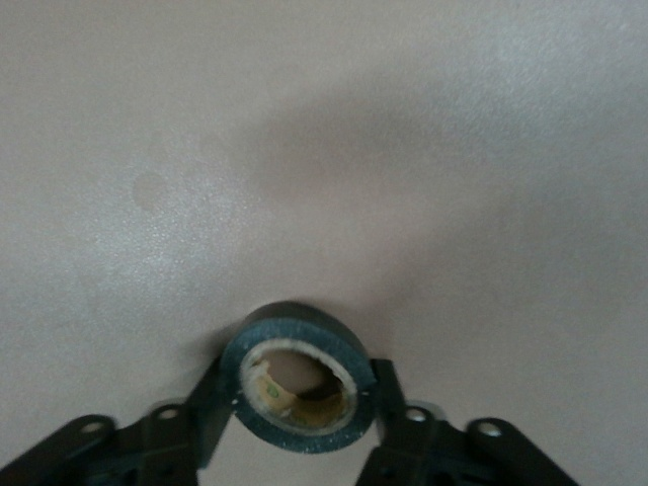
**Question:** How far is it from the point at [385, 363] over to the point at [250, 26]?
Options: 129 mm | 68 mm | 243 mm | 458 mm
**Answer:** 129 mm

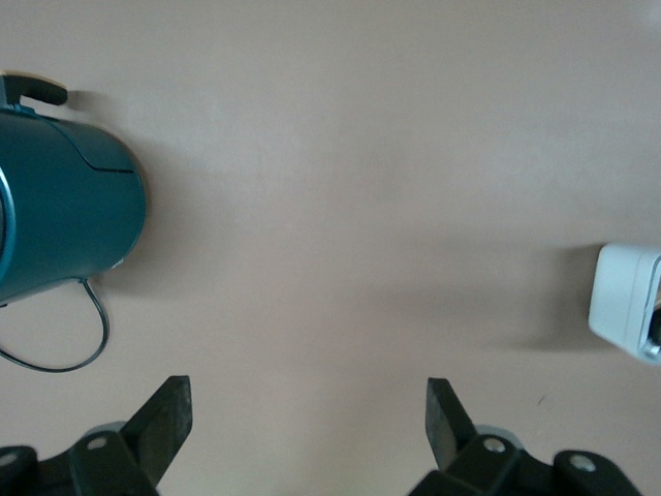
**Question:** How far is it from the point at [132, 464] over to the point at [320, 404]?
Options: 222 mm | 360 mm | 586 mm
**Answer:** 586 mm

